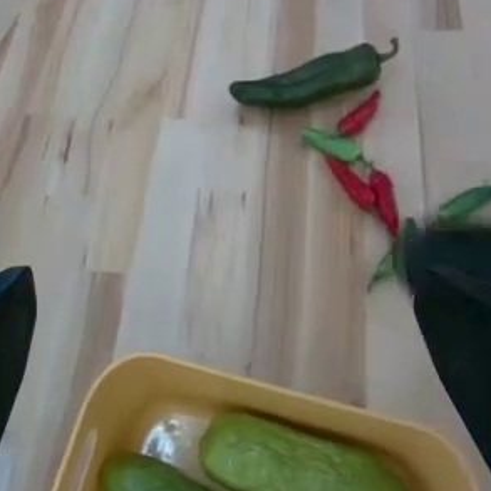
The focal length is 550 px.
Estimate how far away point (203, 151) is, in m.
0.470
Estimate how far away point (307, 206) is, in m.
0.430
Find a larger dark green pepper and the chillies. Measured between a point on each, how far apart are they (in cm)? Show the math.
Larger dark green pepper: at (309, 77), depth: about 45.6 cm
Chillies: at (349, 181), depth: about 42.5 cm
Gap in the image plane: about 9.2 cm
Depth gap = 45.6 - 42.5 = 3.1 cm
Total distance = sqrt(gap in the image plane^2 + depth gap^2) = sqrt(9.2^2 + 3.1^2) = 9.7 cm
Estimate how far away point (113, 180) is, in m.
0.470
